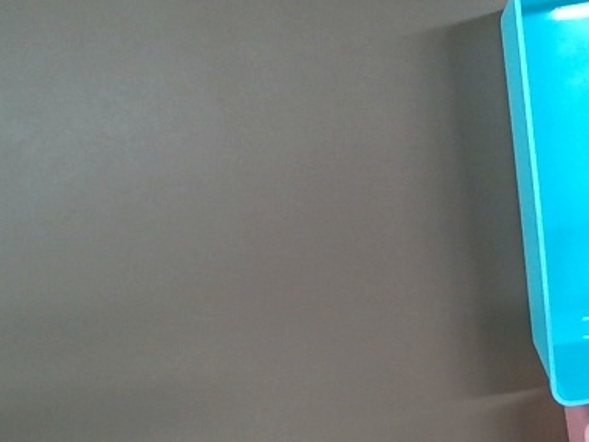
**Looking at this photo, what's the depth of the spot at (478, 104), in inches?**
Estimated at 19.8 inches.

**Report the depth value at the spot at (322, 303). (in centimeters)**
It's about 54.9 centimeters away.

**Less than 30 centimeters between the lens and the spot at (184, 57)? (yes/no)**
no

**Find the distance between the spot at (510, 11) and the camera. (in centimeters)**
Its depth is about 42.6 centimeters.

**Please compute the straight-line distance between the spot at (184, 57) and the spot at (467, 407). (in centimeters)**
I get 40.6 centimeters.

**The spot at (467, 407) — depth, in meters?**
I'd estimate 0.544 meters.

